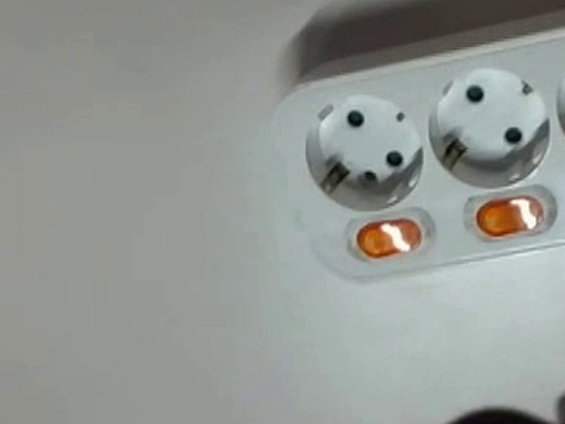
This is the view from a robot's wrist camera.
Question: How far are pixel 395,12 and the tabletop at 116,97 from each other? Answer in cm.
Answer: 10.7

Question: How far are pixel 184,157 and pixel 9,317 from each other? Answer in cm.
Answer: 10.3

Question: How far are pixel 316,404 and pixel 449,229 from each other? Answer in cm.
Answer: 11.4

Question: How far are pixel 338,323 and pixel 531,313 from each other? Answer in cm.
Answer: 7.5

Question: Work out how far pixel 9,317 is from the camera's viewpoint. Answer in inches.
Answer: 17.8

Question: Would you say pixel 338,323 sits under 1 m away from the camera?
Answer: yes

